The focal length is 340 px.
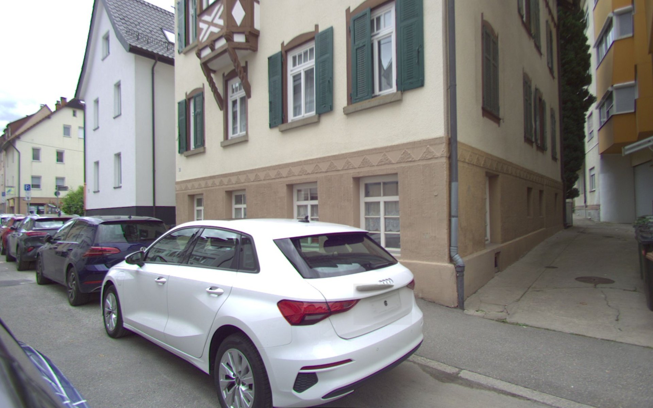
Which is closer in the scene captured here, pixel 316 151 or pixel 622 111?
pixel 316 151

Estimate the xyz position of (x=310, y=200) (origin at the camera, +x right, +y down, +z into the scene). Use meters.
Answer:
(-0.23, -0.05, 7.37)

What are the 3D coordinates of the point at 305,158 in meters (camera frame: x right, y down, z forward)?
(-0.34, -0.92, 7.19)

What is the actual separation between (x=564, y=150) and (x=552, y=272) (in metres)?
9.75

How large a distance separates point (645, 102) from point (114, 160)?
68.3 feet

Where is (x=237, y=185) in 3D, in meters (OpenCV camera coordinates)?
(-2.19, -0.43, 8.81)

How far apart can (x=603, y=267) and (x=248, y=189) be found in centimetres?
786

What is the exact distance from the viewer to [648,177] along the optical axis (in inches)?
594

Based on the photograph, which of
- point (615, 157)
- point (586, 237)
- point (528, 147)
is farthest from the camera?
point (615, 157)

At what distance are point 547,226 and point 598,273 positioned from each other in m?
5.08

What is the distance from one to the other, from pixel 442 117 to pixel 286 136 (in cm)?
352

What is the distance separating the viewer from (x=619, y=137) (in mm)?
14113

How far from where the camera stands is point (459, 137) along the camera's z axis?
5.19m

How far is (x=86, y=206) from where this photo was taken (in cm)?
1762

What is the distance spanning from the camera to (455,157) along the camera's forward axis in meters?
5.12

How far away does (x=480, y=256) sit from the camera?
19.6 ft

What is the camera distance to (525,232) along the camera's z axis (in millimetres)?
8843

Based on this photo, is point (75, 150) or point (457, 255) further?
point (75, 150)

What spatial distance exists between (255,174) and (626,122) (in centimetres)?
1552

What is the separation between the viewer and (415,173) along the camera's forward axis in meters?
5.47

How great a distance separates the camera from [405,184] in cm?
560

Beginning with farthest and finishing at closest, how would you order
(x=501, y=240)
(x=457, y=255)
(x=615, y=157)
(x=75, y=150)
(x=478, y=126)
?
(x=75, y=150) > (x=615, y=157) > (x=501, y=240) > (x=478, y=126) > (x=457, y=255)
